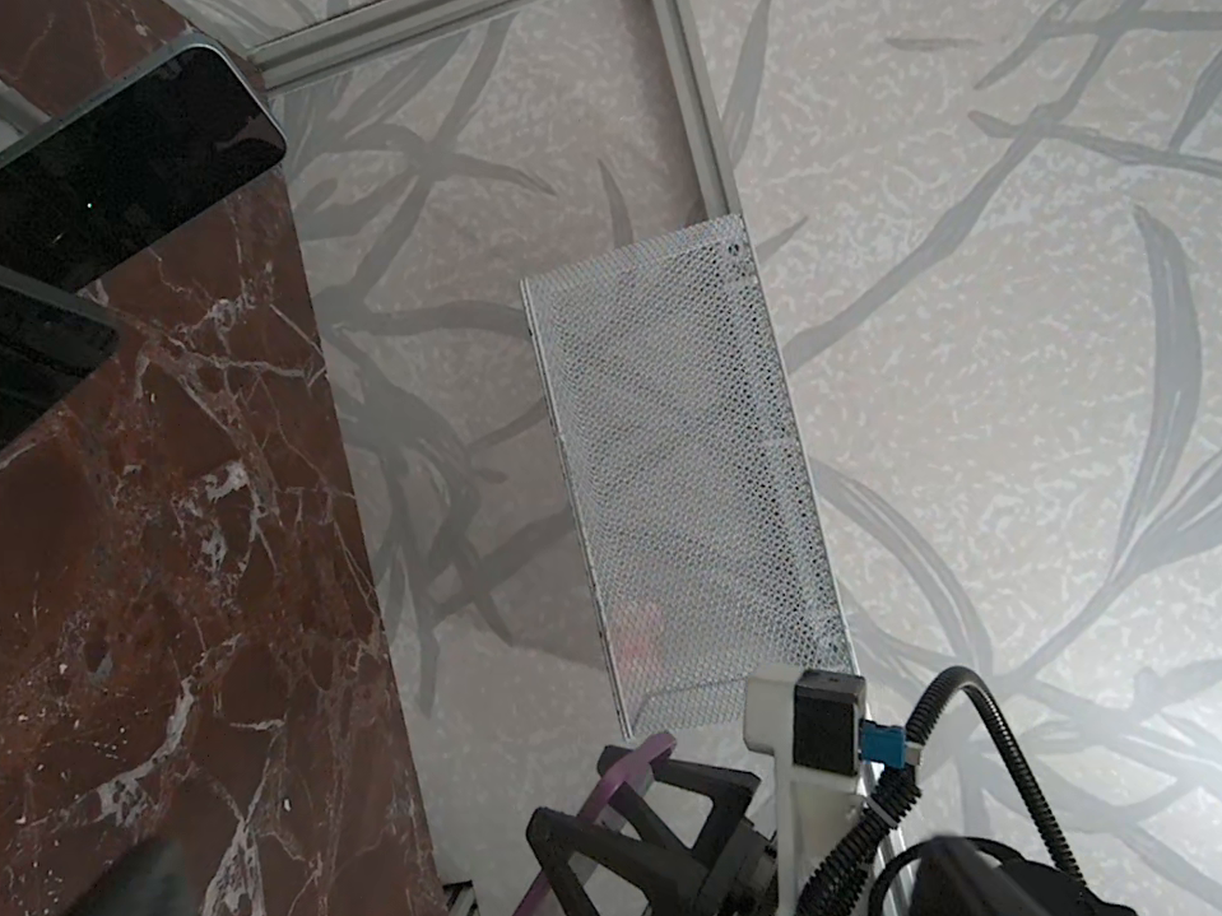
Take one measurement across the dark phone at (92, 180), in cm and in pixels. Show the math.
Actual size ≈ 6.6 cm
Opposite edges: (55, 121), (136, 251)
Apparent size = √((136 - 55)² + (251 - 121)²) = 153 px
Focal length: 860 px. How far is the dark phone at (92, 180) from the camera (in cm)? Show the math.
Distance from the camera = focal length × actual size / apparent size = 860 × 6.6 / 153 = 37.1 cm
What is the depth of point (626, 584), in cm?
65.6
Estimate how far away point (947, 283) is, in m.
0.714
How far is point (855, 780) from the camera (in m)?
0.339
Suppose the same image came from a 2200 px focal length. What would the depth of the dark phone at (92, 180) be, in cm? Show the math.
Distance from the camera = focal length × actual size / apparent size = 2200 × 6.6 / 153 = 94.9 cm
